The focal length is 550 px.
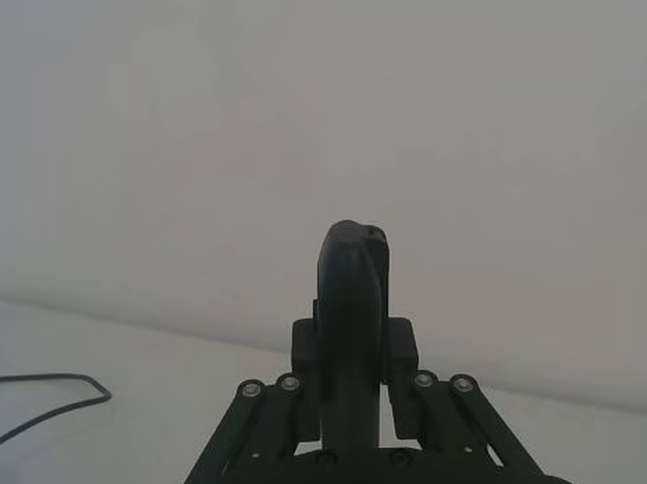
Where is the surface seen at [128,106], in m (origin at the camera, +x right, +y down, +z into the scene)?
(-0.205, -0.143, 0.570)

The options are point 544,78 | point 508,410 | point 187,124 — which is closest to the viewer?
point 544,78

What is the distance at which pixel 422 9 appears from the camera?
0.446 metres

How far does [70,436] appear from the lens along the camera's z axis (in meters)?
0.468

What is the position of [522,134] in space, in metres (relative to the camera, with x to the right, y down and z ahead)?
(0.168, -0.092, 0.457)

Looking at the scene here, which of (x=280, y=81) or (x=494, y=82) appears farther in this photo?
(x=280, y=81)

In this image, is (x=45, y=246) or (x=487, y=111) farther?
(x=45, y=246)

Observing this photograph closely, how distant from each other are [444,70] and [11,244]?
1.885 ft

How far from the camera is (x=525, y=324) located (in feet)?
1.701

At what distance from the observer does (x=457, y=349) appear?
0.551 metres

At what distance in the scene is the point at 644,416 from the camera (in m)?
0.481

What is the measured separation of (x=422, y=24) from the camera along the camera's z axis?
451mm

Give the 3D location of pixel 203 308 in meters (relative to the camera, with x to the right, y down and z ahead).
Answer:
(-0.138, 0.076, 0.635)

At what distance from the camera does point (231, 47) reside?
51.1 centimetres

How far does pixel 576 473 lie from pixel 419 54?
357 mm

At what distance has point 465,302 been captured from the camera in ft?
1.737

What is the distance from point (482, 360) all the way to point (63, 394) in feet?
1.327

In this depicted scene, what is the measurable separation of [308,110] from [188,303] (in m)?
0.275

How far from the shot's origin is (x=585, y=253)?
0.477 metres

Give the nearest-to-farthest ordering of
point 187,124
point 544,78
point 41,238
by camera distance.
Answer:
point 544,78
point 187,124
point 41,238

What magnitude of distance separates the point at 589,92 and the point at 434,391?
1.223ft

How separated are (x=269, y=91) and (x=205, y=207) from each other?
0.486 feet
